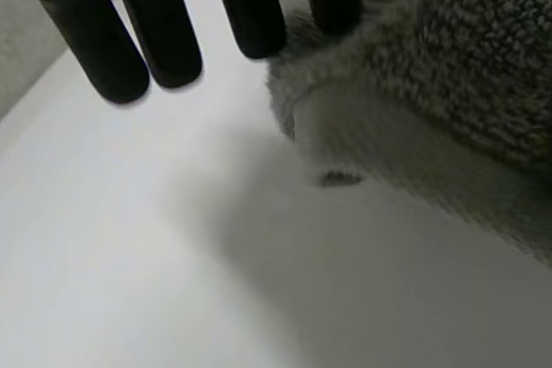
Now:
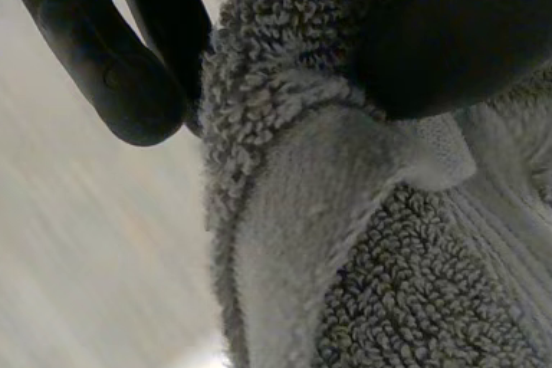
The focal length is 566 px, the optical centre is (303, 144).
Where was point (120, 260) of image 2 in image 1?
out of view
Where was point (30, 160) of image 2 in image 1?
out of view
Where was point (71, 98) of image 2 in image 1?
out of view
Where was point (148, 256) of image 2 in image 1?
out of view
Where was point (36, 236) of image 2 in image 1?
out of view
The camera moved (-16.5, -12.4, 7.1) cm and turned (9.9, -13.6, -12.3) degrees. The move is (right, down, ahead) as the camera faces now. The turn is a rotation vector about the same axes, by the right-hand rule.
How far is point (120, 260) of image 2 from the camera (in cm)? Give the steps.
Same point in image 1: out of view, so can't triangulate
Depth ≈ 53.4 cm
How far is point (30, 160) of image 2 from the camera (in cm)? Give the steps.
Same point in image 1: out of view, so can't triangulate
Depth ≈ 50.2 cm
